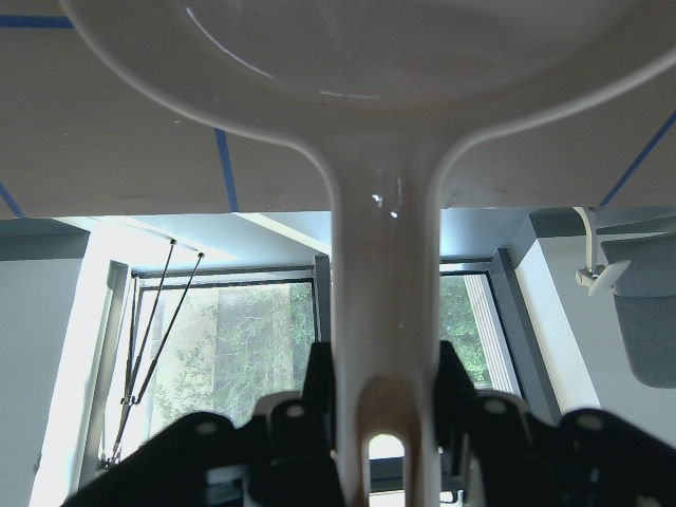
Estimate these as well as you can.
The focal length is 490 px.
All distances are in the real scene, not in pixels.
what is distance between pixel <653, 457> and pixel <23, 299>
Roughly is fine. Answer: 2.11 meters.
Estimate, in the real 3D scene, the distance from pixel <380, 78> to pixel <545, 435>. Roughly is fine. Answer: 0.13 meters.
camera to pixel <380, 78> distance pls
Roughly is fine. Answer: 0.18 meters.
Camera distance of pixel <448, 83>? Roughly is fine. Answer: 0.18 meters.
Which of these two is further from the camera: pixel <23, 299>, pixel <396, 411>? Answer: Pixel <23, 299>.
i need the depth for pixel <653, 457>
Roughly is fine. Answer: 0.09 meters.
